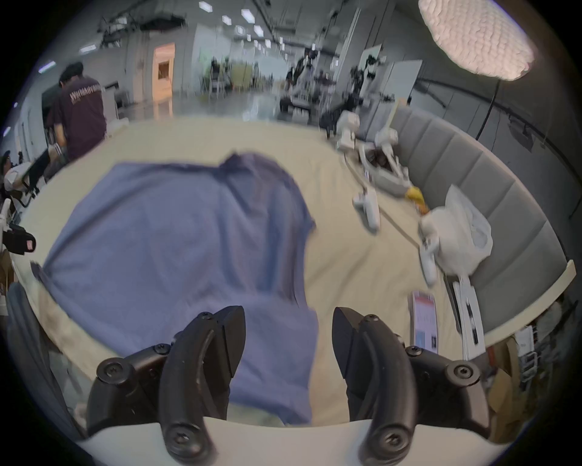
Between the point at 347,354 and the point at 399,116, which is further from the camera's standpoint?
the point at 399,116

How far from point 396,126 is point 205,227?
42.19 inches

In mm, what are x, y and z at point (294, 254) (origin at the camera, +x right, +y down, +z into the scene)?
(5, 38, 304)

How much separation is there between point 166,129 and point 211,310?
34.86 inches

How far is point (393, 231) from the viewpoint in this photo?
417 mm

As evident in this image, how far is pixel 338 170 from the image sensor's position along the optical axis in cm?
56.7

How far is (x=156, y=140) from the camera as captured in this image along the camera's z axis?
507 millimetres

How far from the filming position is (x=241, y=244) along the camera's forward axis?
0.962ft

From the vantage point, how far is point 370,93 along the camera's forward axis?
1.678 m

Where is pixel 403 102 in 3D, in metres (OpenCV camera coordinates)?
(0.668, -0.777, 0.684)

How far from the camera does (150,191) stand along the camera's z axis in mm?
321

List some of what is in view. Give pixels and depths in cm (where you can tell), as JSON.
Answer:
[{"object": "grey headboard", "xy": [472, 190]}, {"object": "shirt", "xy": [176, 239], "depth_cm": 26.6}]

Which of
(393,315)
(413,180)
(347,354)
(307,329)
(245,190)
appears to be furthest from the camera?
(413,180)

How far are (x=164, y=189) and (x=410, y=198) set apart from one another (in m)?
0.815

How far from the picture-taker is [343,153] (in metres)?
0.711

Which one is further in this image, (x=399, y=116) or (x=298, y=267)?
(x=399, y=116)

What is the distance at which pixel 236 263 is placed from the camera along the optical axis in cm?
26.9

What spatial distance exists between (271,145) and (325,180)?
0.879ft
